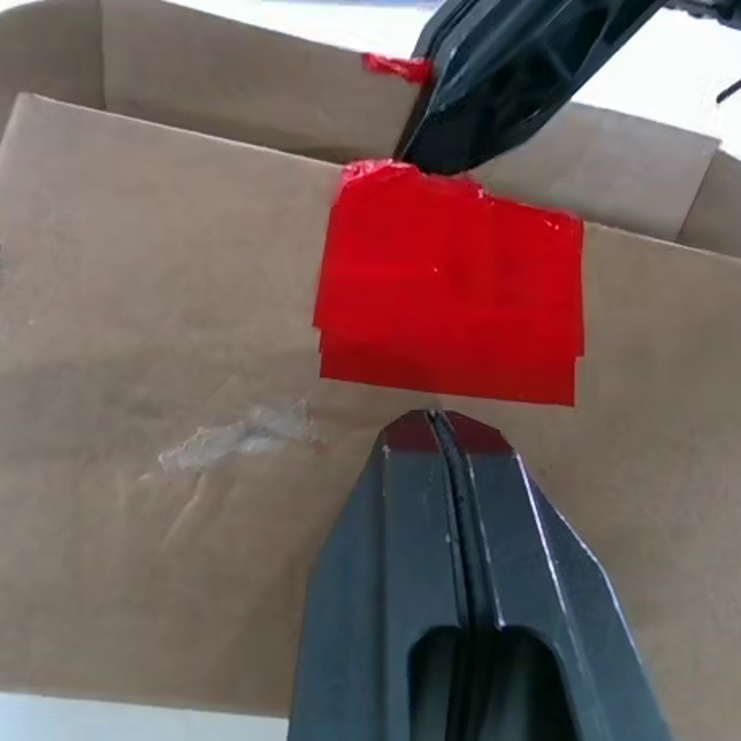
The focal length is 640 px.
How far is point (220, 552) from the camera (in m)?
0.09
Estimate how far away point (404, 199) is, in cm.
12.0
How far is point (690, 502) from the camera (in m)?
0.11
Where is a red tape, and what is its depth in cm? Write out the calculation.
Pixel: (449, 294)
Edge pixels: (323, 264), (582, 301)
Size in the image = √((582 − 323)² + (301 − 264)²) = 262 px
Real size ≈ 4.9 cm
Depth = focal length × real size ÷ size in the image = 640 × 4.9 ÷ 262 = 12.0 cm
